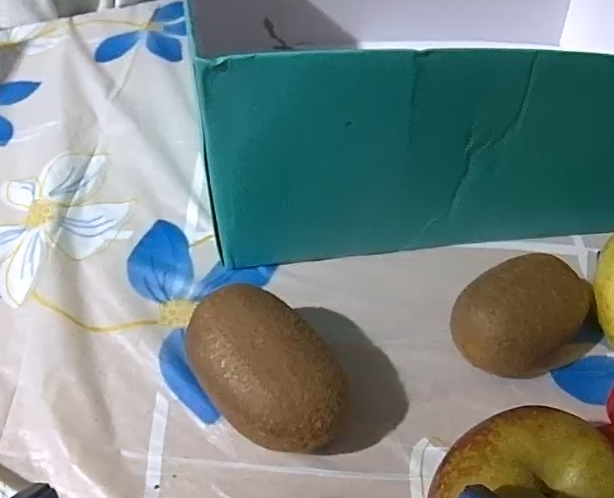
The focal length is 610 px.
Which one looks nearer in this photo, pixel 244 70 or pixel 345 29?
pixel 244 70

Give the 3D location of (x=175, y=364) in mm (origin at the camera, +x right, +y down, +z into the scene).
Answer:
(-54, 47, 245)

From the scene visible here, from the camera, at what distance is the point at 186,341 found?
22.4 cm

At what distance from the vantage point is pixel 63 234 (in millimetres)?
294

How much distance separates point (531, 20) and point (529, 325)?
0.298 meters

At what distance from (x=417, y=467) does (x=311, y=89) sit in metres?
0.143

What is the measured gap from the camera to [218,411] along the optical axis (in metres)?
0.215

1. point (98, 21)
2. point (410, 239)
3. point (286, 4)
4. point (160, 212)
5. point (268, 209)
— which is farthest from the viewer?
point (98, 21)

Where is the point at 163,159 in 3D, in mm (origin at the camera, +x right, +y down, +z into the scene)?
(-79, -51, 335)

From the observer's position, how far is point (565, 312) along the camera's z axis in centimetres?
23.2

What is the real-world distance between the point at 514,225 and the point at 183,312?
0.160 metres

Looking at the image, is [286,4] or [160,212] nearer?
[160,212]

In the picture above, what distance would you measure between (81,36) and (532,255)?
0.378m

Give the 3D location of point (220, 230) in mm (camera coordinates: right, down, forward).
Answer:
(-37, -8, 260)

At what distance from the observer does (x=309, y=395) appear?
0.200m

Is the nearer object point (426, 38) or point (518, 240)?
point (518, 240)

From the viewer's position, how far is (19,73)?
415mm

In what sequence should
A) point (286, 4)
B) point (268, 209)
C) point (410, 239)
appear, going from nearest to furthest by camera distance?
1. point (268, 209)
2. point (410, 239)
3. point (286, 4)

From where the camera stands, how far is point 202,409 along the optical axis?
23.0 centimetres

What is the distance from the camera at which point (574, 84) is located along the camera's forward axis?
0.226m

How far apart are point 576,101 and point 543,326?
0.093 metres

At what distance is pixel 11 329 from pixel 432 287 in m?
0.193

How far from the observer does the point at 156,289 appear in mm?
273
